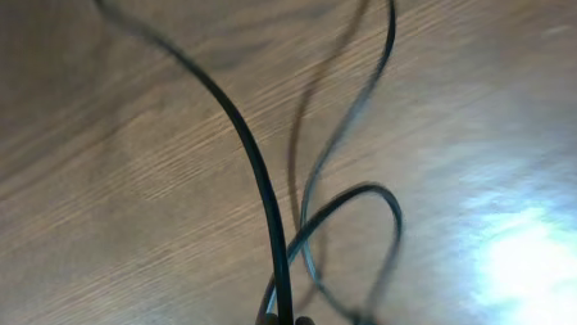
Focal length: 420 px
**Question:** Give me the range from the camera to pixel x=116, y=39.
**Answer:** ~0.224 m

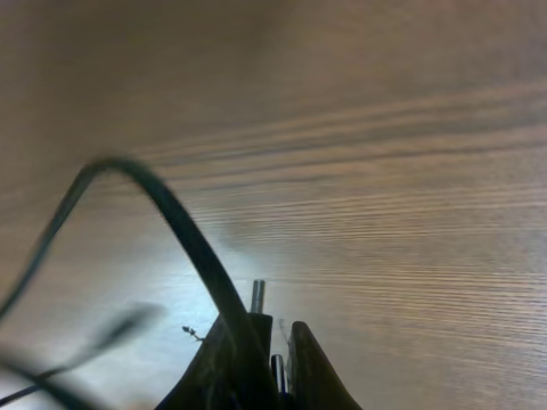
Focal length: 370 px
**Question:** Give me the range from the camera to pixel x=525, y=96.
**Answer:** ~0.160 m

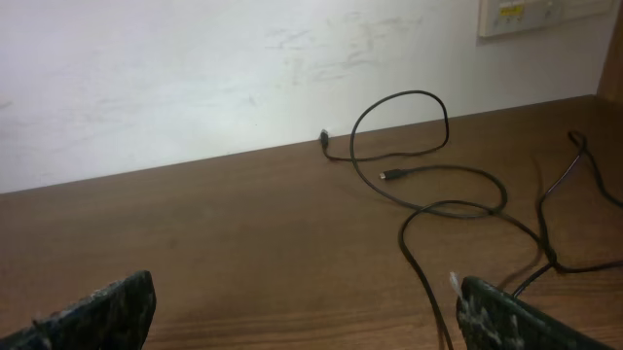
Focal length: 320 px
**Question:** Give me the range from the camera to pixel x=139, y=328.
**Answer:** ~0.087 m

